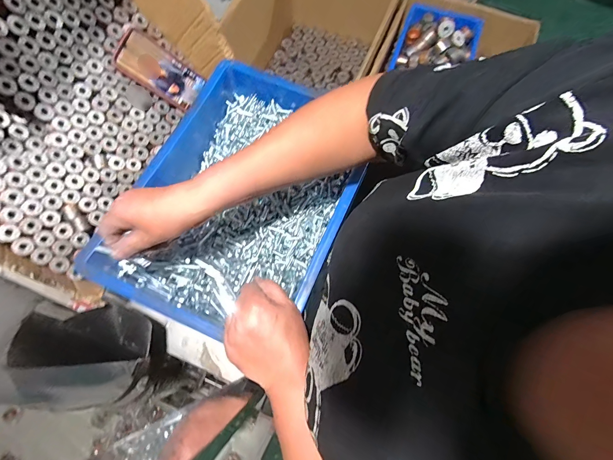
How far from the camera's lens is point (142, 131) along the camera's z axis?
1.752ft

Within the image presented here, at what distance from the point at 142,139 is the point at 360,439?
0.54m

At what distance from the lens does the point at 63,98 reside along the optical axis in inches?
18.27

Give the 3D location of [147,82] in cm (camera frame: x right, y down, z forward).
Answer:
(-27.1, -25.1, 52.4)

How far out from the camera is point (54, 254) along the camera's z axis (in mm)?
446

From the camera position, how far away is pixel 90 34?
482 mm

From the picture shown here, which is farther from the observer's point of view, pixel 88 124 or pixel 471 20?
pixel 471 20

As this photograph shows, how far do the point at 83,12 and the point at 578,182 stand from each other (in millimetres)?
653

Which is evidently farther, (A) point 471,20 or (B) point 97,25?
(A) point 471,20

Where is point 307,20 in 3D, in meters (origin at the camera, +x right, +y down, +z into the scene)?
(0.002, -0.675, 0.991)

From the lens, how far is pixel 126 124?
52.1 centimetres

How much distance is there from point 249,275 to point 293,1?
90.3 centimetres

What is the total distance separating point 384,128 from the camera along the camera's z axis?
1.023ft

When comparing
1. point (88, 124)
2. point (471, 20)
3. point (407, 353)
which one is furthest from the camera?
point (471, 20)

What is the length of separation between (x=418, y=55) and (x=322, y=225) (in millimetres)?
506

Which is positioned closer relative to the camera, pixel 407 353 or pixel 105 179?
pixel 407 353

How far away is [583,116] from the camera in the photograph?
6.60 inches

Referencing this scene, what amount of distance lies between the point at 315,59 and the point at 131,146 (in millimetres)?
630

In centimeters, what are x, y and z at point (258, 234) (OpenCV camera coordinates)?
(-7.8, 0.7, 50.1)

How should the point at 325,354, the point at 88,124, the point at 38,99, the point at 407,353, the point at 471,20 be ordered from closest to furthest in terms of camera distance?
the point at 407,353 < the point at 325,354 < the point at 38,99 < the point at 88,124 < the point at 471,20

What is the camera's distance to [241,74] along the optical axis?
1.710ft

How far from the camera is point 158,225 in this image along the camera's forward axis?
32.4cm

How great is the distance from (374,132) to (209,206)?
0.629 feet
